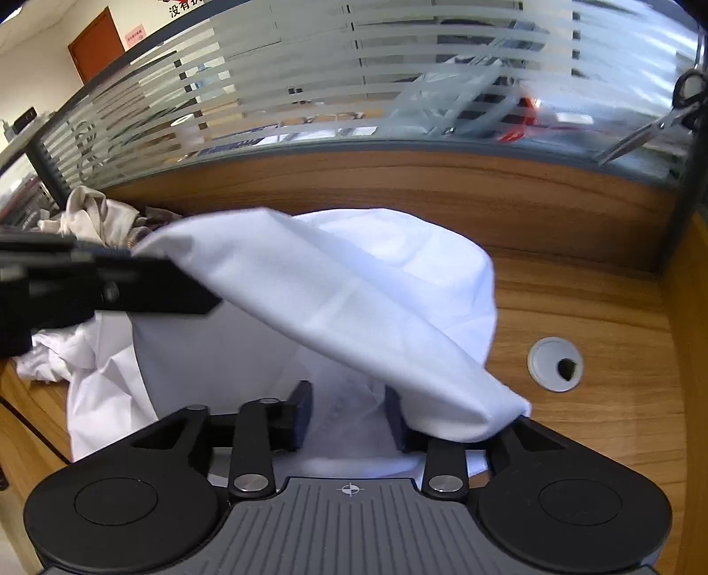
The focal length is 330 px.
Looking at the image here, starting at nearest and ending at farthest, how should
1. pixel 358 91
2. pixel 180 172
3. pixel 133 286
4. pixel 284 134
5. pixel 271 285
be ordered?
pixel 271 285 → pixel 133 286 → pixel 358 91 → pixel 284 134 → pixel 180 172

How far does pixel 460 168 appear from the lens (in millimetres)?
327

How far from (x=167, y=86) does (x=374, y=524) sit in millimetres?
506

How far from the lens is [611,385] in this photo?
247mm

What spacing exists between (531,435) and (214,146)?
0.484 m

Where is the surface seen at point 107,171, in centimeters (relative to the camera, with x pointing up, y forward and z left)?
(27.7, 49.3, 48.4)

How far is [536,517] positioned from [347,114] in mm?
382

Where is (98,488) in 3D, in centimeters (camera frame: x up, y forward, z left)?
(-3.5, 4.3, 4.8)

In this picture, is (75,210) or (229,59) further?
(75,210)

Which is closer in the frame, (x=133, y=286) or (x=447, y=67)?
(x=133, y=286)

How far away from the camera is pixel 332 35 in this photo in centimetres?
24.6

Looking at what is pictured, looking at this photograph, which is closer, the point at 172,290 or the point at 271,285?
the point at 271,285

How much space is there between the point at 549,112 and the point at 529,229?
150 millimetres

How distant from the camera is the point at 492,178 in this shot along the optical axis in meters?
0.321

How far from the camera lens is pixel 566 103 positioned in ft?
0.736

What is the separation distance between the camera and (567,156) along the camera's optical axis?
0.266m

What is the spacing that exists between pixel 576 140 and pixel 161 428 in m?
0.397

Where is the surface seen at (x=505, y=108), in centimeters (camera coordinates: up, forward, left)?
(20.4, 26.1, -16.1)

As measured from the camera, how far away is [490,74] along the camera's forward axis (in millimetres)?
238

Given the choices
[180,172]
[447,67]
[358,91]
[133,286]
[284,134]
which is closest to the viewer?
[133,286]

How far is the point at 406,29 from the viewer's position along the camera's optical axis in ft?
0.739

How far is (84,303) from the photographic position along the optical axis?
0.108 m

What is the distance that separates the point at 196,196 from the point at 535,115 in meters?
0.494
